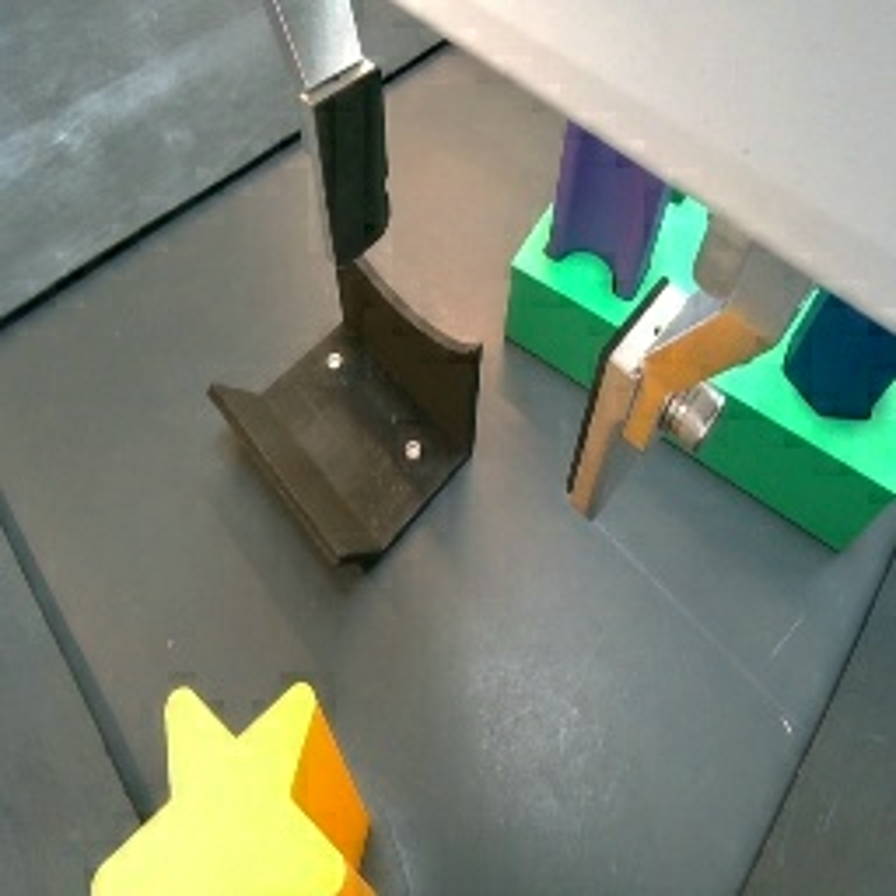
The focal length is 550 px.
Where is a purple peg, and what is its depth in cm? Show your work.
Location: (607, 208)
Endpoints: (558, 198), (655, 227)
Size in pixels = sqrt((655 - 558)**2 + (227 - 198)**2) = 101 px
Actual size ~ 5.8 cm
Depth = focal length * actual size / size in pixels = 550 * 5.8 / 101 = 31.6 cm
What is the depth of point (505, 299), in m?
0.404
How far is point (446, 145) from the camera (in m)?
0.489
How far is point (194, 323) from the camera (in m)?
0.392
